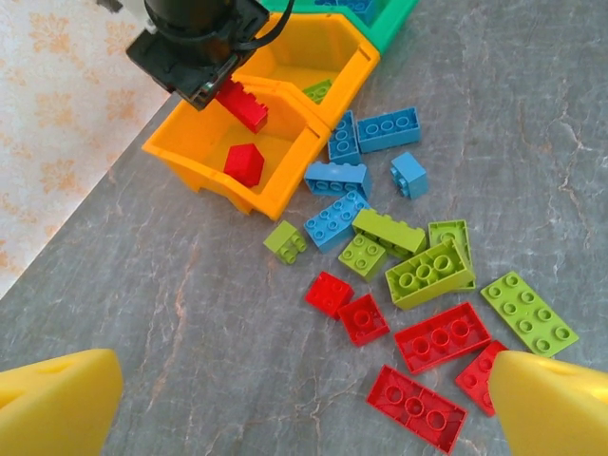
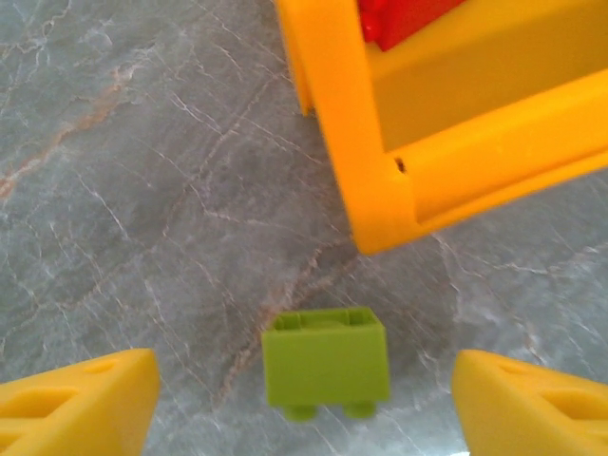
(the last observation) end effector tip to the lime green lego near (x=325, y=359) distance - 0.2 inches
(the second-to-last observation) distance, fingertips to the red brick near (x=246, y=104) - 11.0 inches
